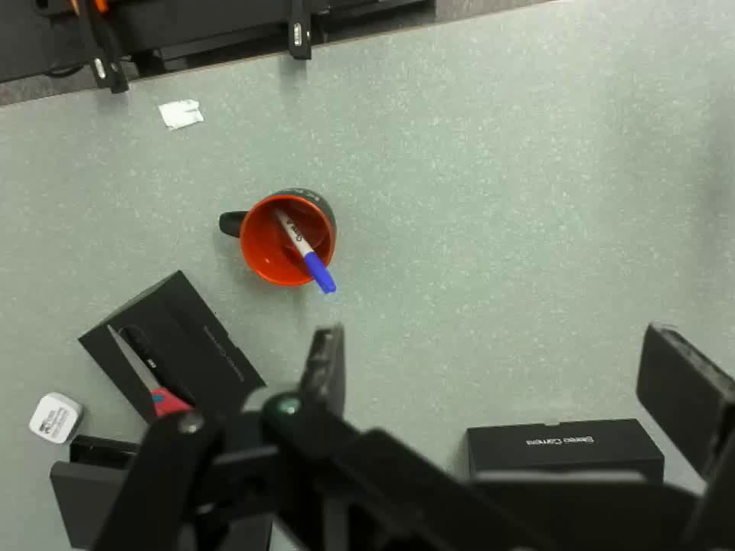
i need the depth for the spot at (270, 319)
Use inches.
About 25.5 inches.
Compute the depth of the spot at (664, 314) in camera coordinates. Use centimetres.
I'd say 62.0 centimetres.
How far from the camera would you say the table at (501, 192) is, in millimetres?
I'd estimate 587 millimetres.
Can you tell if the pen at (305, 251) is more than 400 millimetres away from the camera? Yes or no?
Yes.
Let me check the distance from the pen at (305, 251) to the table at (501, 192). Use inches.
My estimate is 8.5 inches.
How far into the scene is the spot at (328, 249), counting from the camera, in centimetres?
Estimated at 53.8 centimetres.
